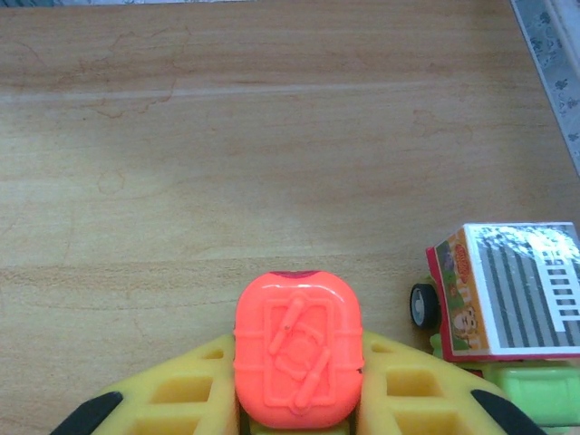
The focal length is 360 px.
Ranking the point at <297, 54> and the point at <546, 169> by depth, the farther comes out as the point at <297, 54>.
The point at <508, 140> is at a depth of 13.2 cm.
Between the point at <279, 275> and the point at <389, 112>, the one more in the foreground is the point at <279, 275>.
